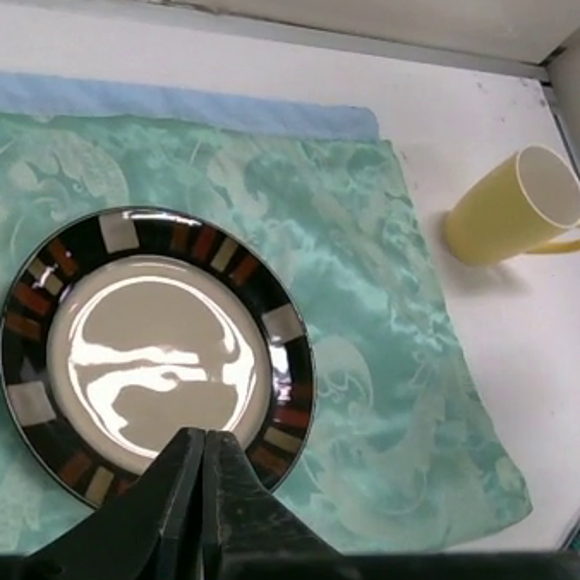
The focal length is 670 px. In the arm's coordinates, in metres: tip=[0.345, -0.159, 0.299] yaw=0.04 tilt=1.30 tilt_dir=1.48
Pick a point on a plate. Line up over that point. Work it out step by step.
Plate: at (146, 328)
Going straight down, the gripper lands at: (13, 560)
Gap right in the picture ≈ 0.069 m
Gap up in the picture ≈ 0.154 m
Picture right, in the arm's axes = (cos(yaw), sin(yaw)) = (cos(0.04), sin(0.04)) = (0.999, 0.040)
Picture up, in the arm's axes = (-sin(yaw), cos(yaw)) = (-0.040, 0.999)
Move = gap right × picture right + gap up × picture up = 0.069 × (0.999, 0.040) + 0.154 × (-0.040, 0.999) = (0.063, 0.157) m
Target = tip + move = (0.345, -0.159) + (0.063, 0.157) = (0.408, -0.002) m
Distance to move = √(0.063² + 0.157²) = 0.169 m
Lined up already (within 0.02 m)? 0.169 ≥ 0.02, so no
